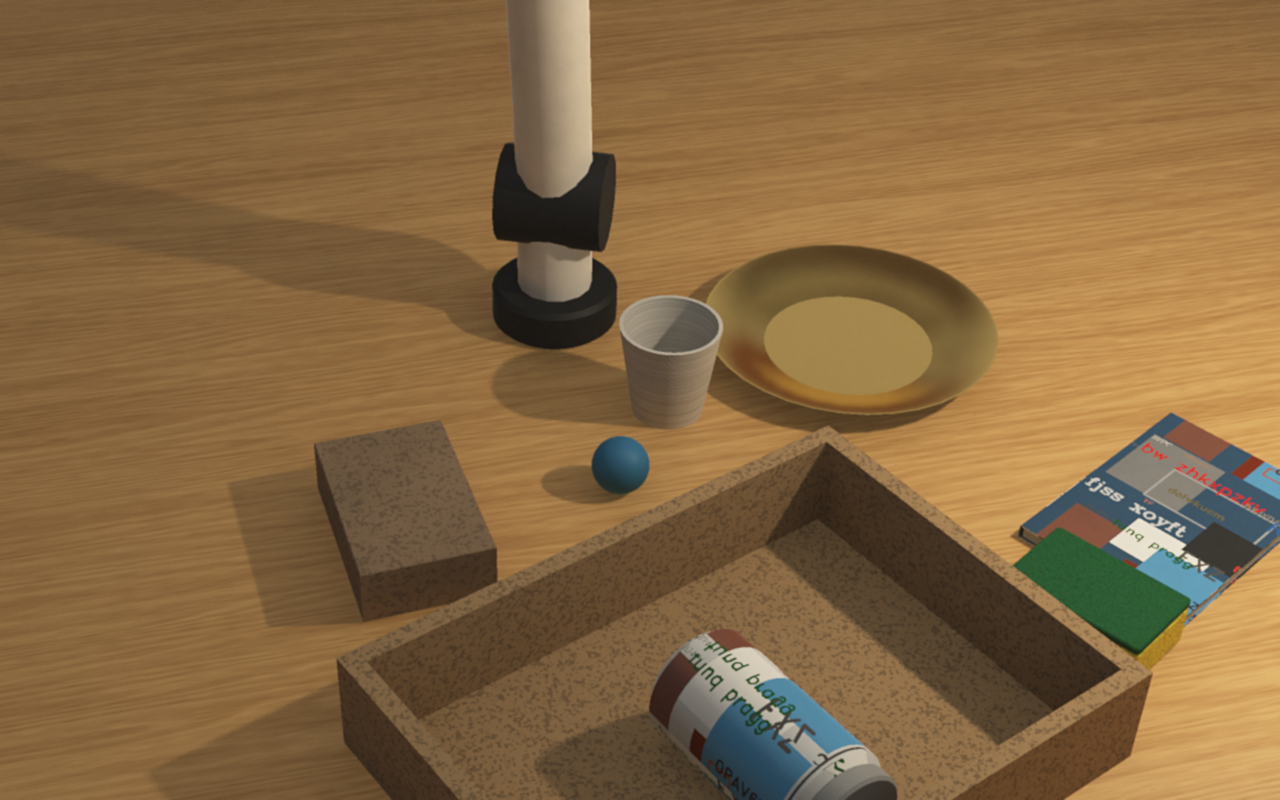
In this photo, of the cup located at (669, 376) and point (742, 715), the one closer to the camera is point (742, 715).
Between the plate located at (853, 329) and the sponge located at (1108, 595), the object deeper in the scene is the plate.
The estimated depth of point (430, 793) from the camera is 1.11 m.
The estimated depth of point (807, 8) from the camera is 2.06 m.
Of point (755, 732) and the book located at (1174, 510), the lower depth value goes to point (755, 732).
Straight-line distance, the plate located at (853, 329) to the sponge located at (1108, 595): 0.38 m.
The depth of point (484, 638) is 1.22 m.
